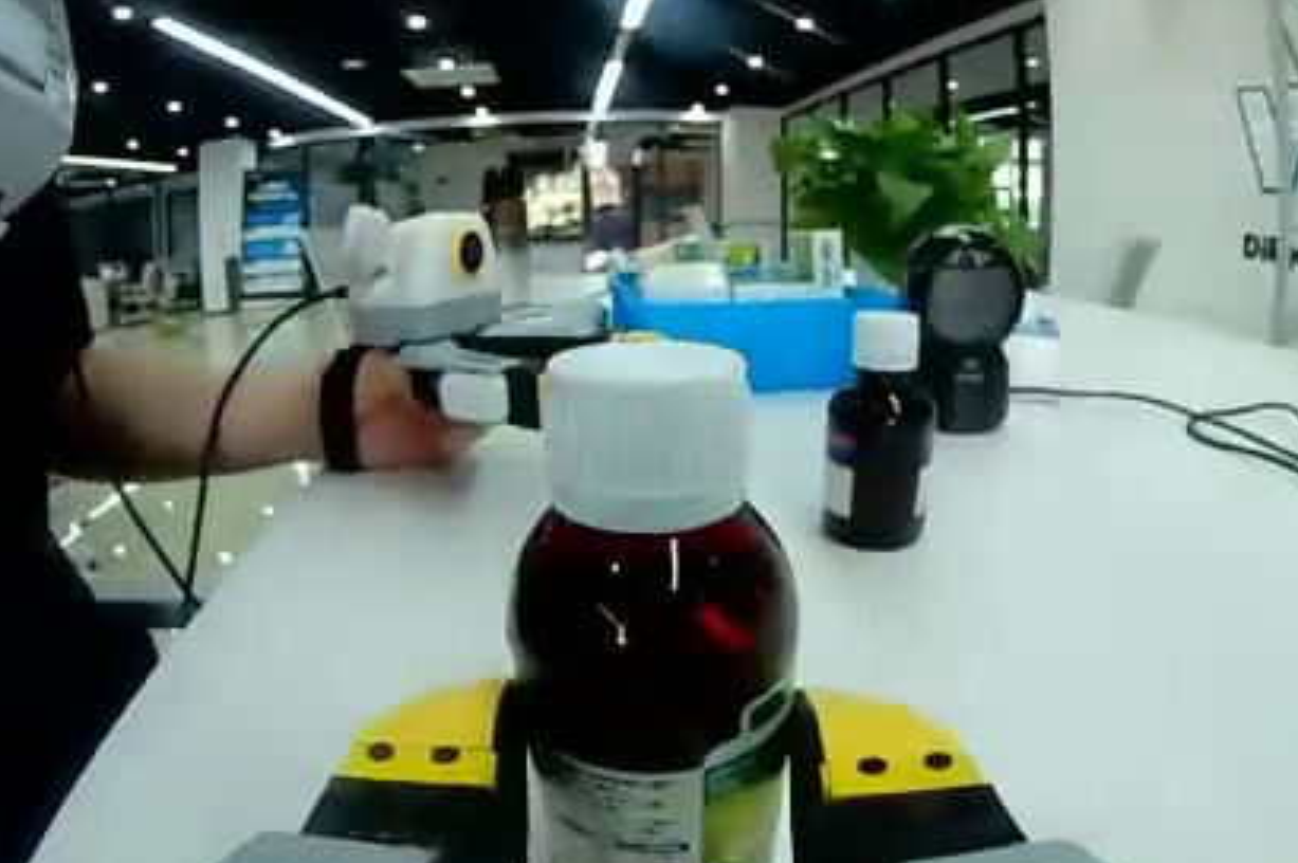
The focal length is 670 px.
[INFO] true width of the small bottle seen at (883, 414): 4.3 centimeters
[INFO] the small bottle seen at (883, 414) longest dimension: 9.9 centimeters
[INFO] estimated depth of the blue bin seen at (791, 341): 53.4 centimeters
